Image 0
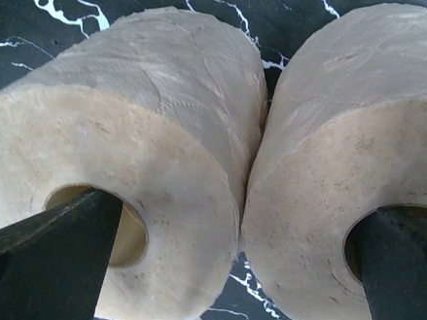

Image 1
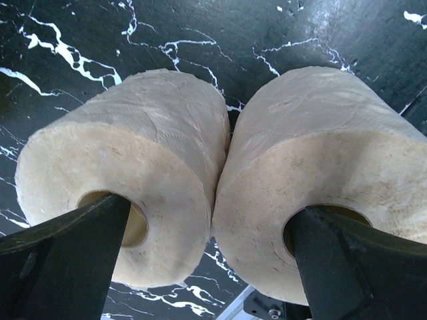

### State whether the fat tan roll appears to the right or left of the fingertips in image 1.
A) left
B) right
A)

